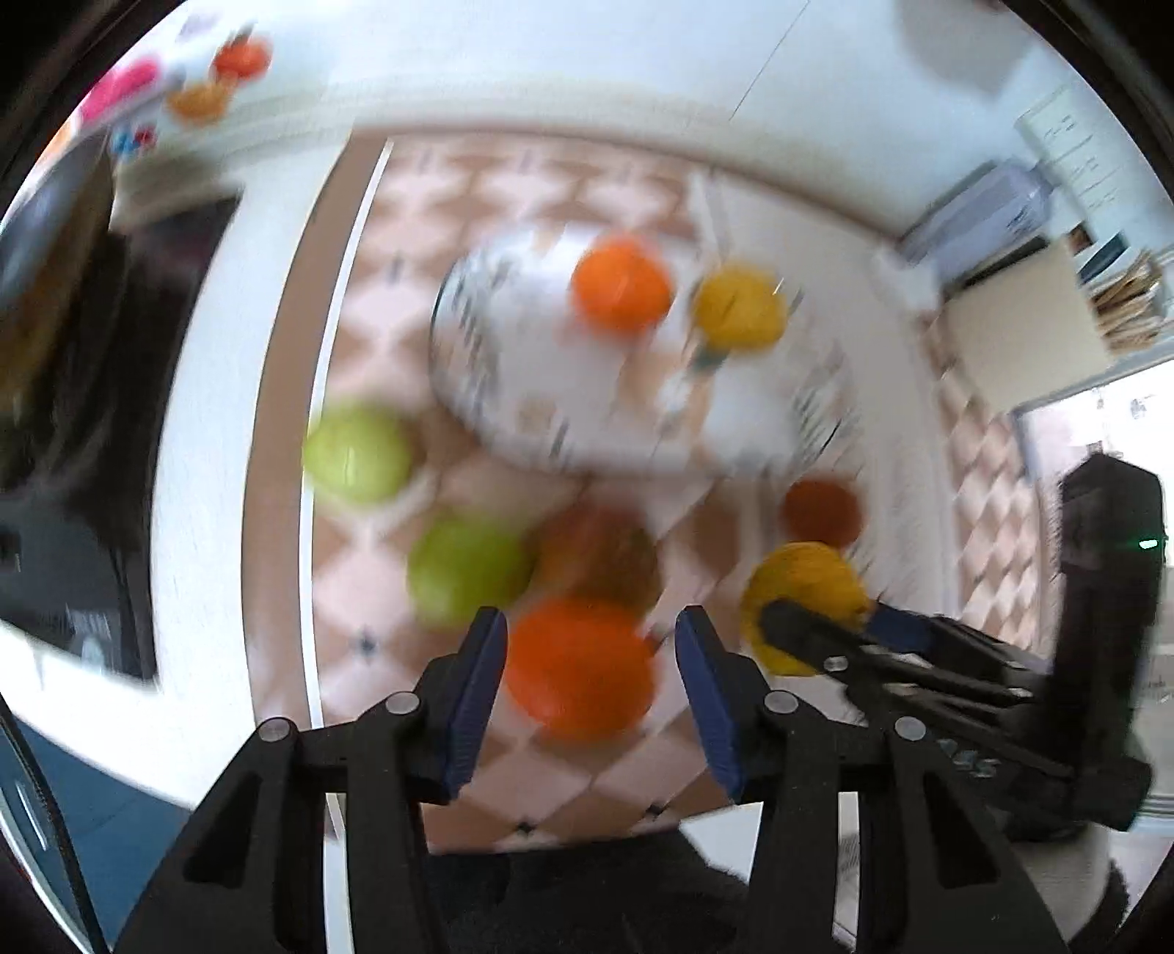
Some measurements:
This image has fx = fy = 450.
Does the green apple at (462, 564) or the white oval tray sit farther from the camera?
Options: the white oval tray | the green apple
the white oval tray
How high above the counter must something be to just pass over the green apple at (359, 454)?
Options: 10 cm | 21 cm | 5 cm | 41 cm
5 cm
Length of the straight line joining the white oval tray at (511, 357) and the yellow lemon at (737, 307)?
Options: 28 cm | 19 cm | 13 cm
13 cm
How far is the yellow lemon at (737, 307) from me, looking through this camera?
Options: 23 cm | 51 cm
23 cm
